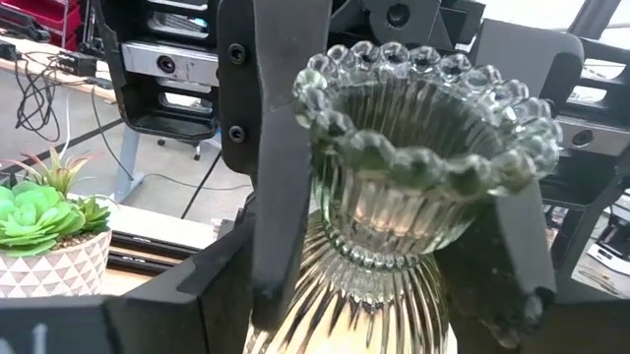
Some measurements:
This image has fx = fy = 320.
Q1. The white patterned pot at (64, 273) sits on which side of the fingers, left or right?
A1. left

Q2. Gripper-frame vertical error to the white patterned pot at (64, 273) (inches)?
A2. 6.3 down

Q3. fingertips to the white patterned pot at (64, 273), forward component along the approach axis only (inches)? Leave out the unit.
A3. 7.5

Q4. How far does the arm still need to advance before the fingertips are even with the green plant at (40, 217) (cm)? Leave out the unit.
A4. 19.9

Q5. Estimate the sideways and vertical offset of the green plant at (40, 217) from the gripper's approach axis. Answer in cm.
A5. 30.1 left, then 9.5 down

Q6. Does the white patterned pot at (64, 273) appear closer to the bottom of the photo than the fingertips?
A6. yes

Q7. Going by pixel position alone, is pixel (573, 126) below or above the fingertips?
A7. above

